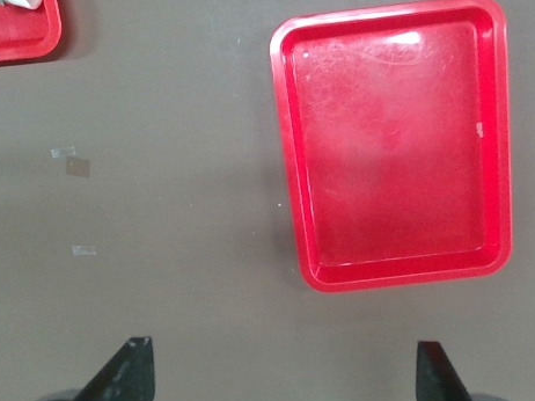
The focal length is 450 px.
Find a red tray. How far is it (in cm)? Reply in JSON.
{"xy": [391, 92], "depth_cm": 53.6}
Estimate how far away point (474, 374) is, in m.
0.62
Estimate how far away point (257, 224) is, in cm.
57.9
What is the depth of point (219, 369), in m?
0.63
